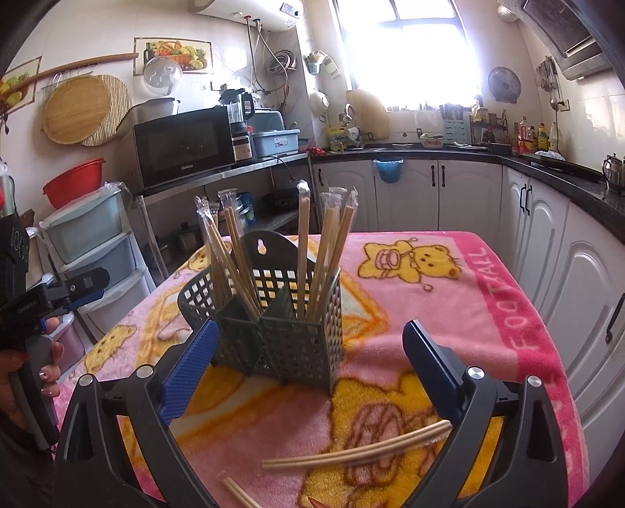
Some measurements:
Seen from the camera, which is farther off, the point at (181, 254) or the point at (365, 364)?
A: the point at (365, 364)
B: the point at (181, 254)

B

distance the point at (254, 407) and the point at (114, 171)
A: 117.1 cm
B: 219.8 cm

A

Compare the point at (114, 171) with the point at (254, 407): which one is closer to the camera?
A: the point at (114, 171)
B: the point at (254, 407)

B

